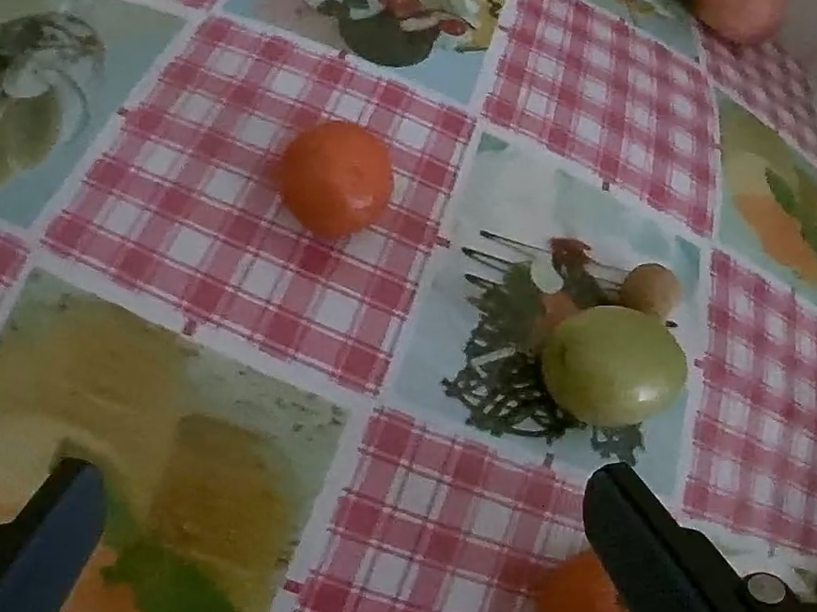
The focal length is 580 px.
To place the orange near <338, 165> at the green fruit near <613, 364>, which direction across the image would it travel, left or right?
right

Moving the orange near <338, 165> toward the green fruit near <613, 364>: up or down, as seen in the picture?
down

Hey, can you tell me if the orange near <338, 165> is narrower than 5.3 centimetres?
yes

